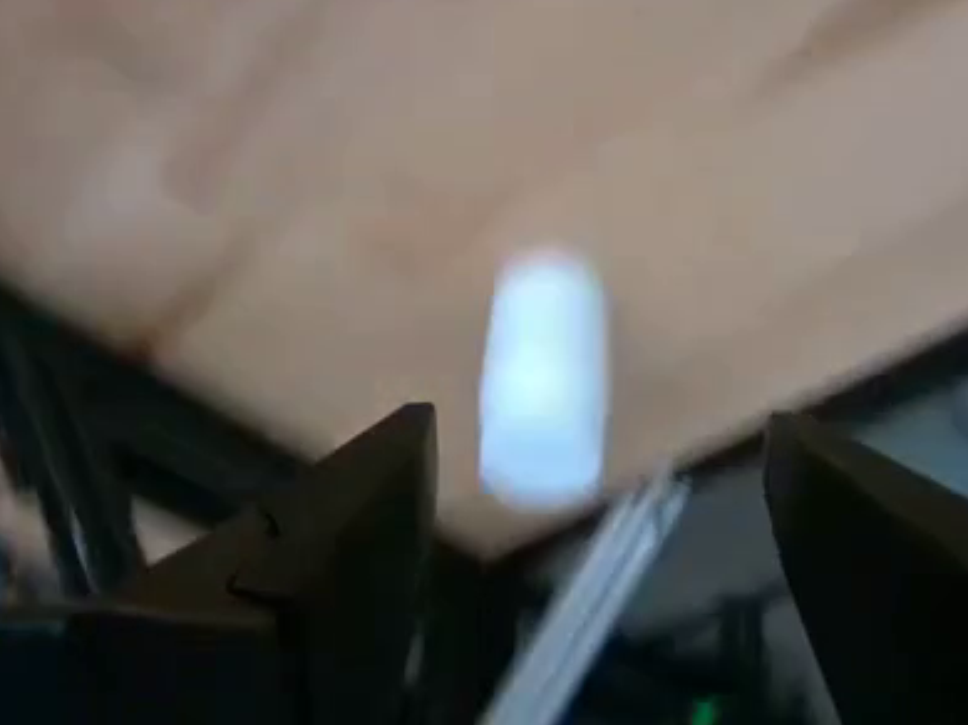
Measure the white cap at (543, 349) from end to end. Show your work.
True size: about 8.7 cm
Edge pixels: (543, 252), (543, 507)
Apparent size = 507 - 252 = 255 px
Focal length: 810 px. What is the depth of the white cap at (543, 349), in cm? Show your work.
Depth = focal length * true size / apparent size = 810 * 8.7 / 255 = 27.6 cm
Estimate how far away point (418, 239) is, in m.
0.28
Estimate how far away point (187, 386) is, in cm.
33.3
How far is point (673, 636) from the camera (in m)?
0.46
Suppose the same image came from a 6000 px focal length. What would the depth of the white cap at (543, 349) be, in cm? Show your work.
Depth = focal length * true size / apparent size = 6000 * 8.7 / 255 = 204.7 cm
